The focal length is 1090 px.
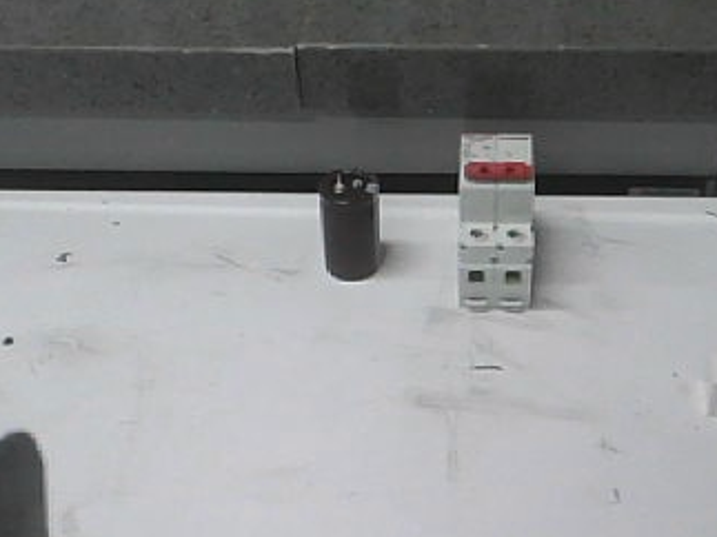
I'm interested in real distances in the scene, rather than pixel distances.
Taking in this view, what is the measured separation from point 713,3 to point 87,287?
36.1 cm

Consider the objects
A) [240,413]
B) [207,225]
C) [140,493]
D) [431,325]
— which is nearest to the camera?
[140,493]

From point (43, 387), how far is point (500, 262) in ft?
0.734

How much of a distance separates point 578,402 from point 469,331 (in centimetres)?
6.6

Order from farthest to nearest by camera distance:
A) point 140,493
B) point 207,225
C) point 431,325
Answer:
point 207,225, point 431,325, point 140,493

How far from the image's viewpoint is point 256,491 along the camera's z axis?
0.467 m

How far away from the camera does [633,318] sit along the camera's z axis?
0.533m

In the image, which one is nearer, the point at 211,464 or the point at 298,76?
the point at 211,464

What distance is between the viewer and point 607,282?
21.77 inches

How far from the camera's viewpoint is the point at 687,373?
1.655 ft

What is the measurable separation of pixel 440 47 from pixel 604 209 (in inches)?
5.16

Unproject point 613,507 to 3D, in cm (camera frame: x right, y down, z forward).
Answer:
(10.4, 9.7, 45.0)

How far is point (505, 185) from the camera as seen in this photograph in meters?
0.515

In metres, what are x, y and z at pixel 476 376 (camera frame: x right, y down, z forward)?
(0.055, 0.050, 0.511)

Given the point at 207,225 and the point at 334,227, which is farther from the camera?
the point at 207,225

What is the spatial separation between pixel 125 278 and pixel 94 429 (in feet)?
0.339

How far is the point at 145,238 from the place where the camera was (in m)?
0.603

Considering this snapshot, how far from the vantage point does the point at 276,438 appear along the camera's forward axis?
489mm

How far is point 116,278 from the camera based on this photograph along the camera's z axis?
578mm

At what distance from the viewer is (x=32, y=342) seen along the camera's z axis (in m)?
0.543

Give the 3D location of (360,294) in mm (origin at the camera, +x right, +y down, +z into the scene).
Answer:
(1, 13, 559)

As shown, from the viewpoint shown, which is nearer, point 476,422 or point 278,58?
point 476,422

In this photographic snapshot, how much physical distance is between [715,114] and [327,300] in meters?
0.222
